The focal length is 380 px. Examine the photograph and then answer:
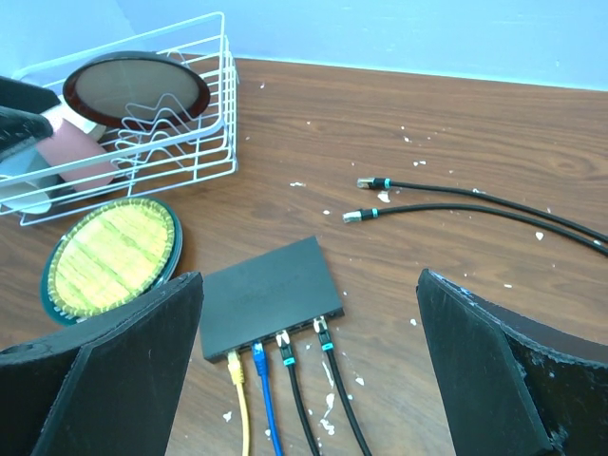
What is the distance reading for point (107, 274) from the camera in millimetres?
487

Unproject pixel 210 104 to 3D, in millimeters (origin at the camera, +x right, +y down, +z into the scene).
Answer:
(-179, -228, 660)

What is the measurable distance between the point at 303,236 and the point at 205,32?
1.774 feet

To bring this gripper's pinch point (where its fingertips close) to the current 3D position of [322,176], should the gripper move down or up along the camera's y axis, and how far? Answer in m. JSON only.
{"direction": "up", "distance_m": 0.100}

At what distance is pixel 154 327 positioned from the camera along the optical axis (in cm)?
10.5

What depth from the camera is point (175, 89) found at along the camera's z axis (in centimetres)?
57.0

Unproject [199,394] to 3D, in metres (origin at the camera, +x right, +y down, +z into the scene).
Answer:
(-0.121, 0.173, 0.400)

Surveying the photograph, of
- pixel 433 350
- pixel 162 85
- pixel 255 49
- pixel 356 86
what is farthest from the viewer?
pixel 255 49

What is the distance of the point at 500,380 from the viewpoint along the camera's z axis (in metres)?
0.085

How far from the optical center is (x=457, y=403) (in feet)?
0.361

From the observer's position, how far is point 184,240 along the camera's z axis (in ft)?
1.709

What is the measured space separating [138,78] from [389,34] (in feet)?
1.283

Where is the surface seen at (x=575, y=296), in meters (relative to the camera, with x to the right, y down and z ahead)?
(0.271, 0.065, 0.379)

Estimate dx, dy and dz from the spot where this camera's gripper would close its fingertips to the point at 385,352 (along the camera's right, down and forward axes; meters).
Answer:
(0.077, 0.105, 0.236)

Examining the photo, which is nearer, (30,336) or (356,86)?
(30,336)

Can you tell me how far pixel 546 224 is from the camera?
42.5 centimetres

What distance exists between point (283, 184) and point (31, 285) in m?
0.391

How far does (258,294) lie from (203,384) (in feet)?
0.372

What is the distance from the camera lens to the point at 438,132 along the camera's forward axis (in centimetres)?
54.0

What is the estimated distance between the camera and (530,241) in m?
0.421

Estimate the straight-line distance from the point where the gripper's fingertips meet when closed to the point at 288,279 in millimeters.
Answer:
281

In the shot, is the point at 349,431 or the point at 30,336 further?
the point at 30,336

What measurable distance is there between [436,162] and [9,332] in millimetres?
621

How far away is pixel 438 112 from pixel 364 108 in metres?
0.115

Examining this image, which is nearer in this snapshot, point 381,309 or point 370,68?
point 381,309

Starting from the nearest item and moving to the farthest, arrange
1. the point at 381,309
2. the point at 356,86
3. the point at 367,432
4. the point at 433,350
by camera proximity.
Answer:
1. the point at 433,350
2. the point at 367,432
3. the point at 381,309
4. the point at 356,86

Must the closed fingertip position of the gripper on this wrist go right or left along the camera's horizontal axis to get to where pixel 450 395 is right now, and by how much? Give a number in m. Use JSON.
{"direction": "right", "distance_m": 0.045}
